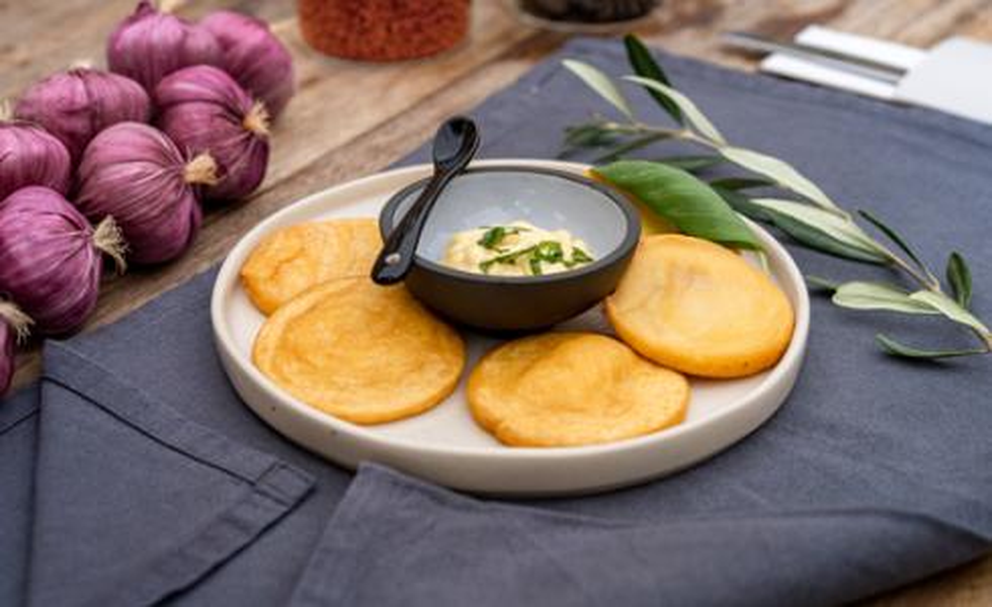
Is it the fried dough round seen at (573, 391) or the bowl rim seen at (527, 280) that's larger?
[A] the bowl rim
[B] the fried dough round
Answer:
A
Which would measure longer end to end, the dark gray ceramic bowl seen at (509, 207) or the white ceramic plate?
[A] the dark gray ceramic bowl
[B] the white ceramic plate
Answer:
B
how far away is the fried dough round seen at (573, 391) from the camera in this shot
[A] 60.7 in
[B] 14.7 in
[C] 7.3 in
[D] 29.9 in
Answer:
D
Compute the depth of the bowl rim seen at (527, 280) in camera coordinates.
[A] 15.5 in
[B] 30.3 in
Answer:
B
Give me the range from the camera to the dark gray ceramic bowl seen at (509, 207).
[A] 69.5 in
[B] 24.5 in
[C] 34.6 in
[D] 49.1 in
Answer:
C
